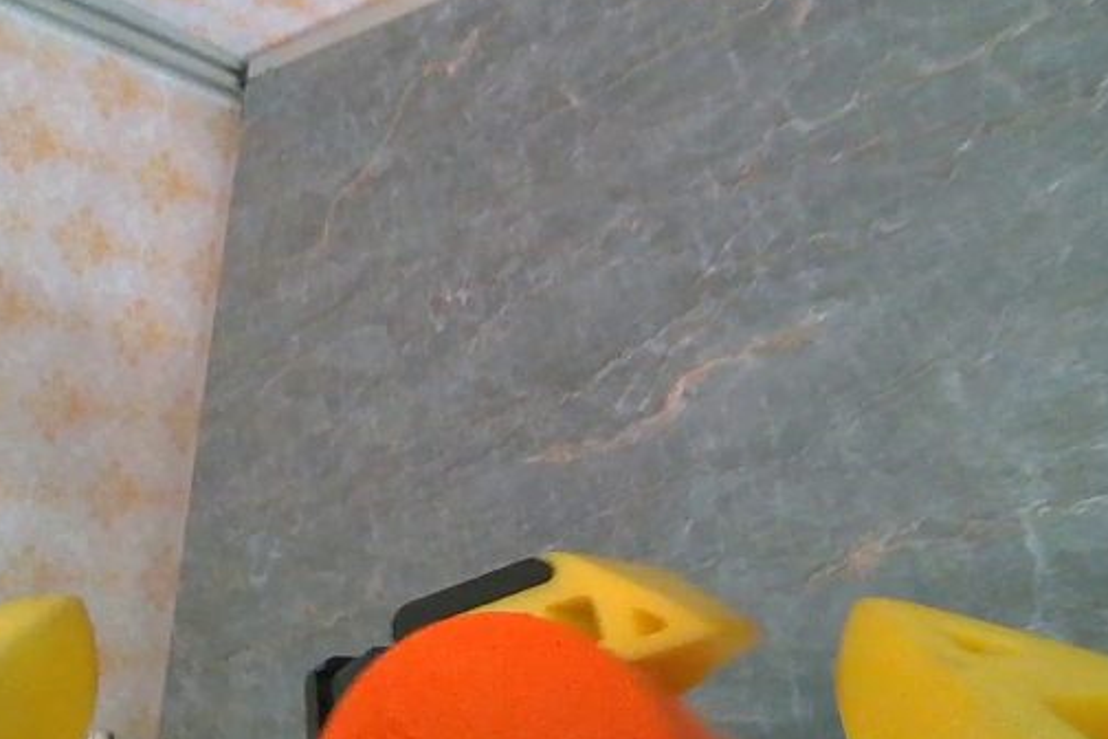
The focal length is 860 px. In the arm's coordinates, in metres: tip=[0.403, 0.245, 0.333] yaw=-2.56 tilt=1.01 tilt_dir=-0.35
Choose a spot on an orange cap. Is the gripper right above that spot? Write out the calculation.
Orange cap: pixel (493, 735)
Going straight down, the gripper lands at: (562, 632)
Offset right in the picture ≈ -0.006 m
Offset up in the picture ≈ -0.011 m
Picture right, in the arm's axes = (cos(yaw), sin(yaw)) = (cos(-2.56), sin(-2.56)) = (-0.836, -0.549)
Picture up, in the arm's axes = (-sin(yaw), cos(yaw)) = (0.549, -0.836)
Move = offset right · picture right + offset up · picture up = -0.006 · (-0.836, -0.549) + (-0.011) · (0.549, -0.836) = (-0.001, 0.012) m
New position = tip + move = (0.403, 0.245) + (-0.001, 0.012) = (0.402, 0.257) m
Distance to move = √((-0.001)² + 0.012²) = 0.012 m
Lined up (within 0.02 m)? 0.012 < 0.02, so yes
